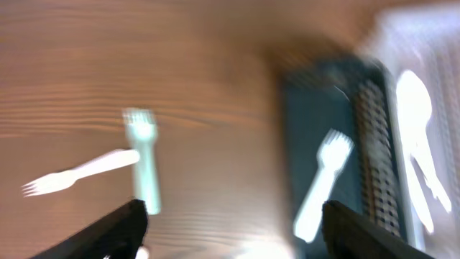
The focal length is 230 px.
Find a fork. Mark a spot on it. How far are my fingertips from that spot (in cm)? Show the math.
Where the fingertips would meet: pixel (229, 212), depth ~ 9.5 cm
Fork: pixel (336, 147), depth ~ 34.6 cm
Ahead = object depth - fingertip depth = 34.6 - 9.5 = 25.1 cm
Right of the fingertips ~ 15.5 cm
Down from the fingertips ~ -0.8 cm
Distance = sqrt(ahead**2 + right**2 + down**2) = sqrt(25.1**2 + 15.5**2 + (-0.8)**2) = 29.5 cm
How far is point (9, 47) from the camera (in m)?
0.389
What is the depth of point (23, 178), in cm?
36.9
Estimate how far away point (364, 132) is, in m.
0.329
